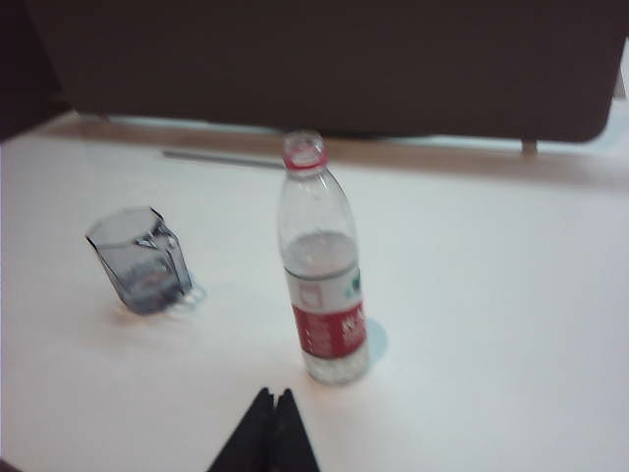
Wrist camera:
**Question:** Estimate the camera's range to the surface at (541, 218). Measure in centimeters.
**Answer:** approximately 58.7 cm

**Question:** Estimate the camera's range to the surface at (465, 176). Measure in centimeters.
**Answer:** approximately 70.4 cm

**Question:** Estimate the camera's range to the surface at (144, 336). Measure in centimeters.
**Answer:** approximately 49.8 cm

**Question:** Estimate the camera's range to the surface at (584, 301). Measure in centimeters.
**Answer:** approximately 46.1 cm

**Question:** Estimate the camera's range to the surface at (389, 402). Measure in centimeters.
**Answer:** approximately 39.2 cm

